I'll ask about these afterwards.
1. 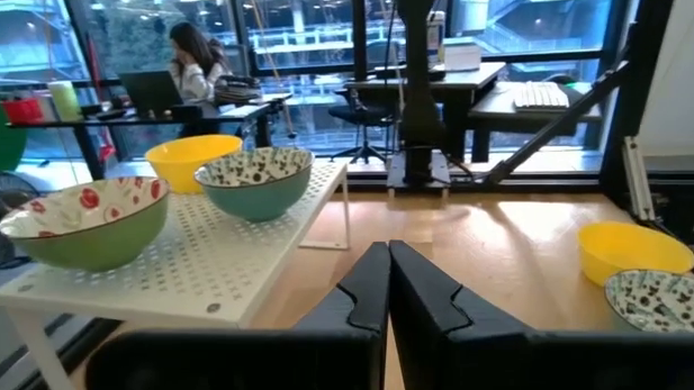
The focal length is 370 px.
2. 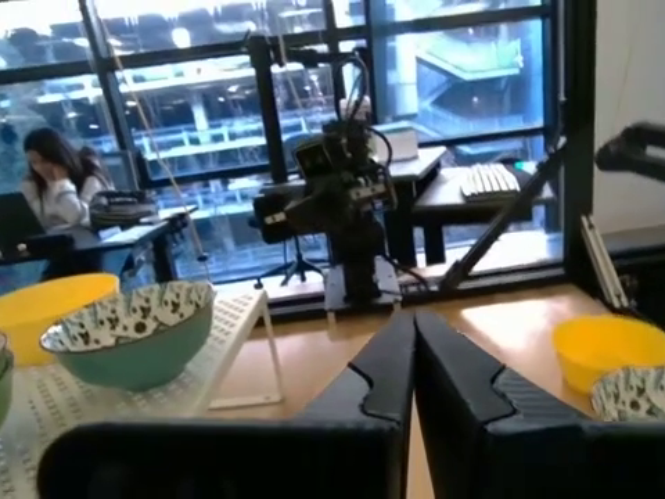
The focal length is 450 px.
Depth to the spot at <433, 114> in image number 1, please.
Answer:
0.68 m.
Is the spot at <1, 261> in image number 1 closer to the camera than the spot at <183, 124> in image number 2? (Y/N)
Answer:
Y.
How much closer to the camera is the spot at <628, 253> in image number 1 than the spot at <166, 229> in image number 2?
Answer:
1.73 m.
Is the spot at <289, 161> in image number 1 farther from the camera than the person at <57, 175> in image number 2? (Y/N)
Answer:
N.
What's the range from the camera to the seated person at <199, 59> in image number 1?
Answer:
2.20 m.
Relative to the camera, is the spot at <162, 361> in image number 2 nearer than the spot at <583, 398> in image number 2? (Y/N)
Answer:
Y.
